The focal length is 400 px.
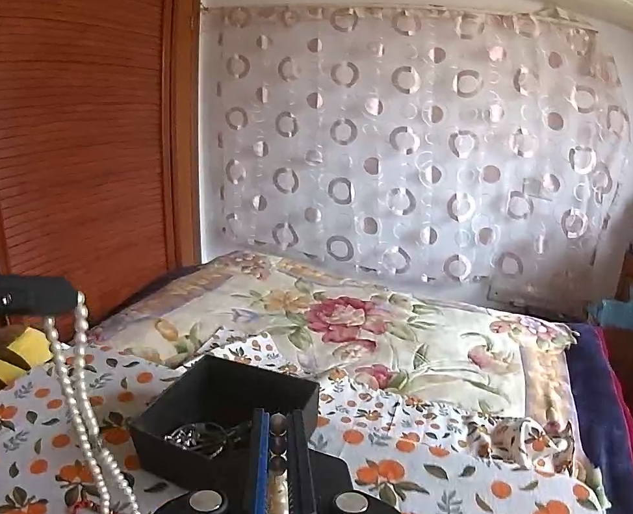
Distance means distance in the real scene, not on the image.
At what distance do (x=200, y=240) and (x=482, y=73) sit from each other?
192.8 cm

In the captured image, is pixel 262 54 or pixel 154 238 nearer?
pixel 154 238

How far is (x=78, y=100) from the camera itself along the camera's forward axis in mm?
928

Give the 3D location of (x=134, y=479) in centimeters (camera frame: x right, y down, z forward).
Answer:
(-15.9, 19.2, 28.5)

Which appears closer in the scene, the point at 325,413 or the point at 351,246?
the point at 325,413

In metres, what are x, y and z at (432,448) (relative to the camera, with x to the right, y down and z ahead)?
(0.118, 0.182, 0.349)

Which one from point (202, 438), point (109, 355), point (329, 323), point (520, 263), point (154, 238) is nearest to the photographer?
point (202, 438)

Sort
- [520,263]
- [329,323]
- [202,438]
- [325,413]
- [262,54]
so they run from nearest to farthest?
[202,438], [325,413], [329,323], [520,263], [262,54]

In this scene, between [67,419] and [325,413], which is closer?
[67,419]

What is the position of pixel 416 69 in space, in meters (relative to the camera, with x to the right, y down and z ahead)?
(0.520, -0.975, 1.856)

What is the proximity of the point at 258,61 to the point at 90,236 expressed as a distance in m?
1.52

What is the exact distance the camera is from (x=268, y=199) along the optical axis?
2.31 m

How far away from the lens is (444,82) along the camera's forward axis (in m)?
1.82

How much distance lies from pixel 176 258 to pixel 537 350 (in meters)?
1.32

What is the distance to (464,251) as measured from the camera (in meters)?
2.02

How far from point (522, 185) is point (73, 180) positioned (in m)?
1.92

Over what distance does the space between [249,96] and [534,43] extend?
5.201 ft

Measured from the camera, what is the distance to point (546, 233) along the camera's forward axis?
5.973 feet

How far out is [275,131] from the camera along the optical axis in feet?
7.17

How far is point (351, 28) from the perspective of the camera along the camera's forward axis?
1.90 meters

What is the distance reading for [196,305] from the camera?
1144 millimetres

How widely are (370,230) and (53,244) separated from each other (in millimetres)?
1592

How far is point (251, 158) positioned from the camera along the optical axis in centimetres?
227.2
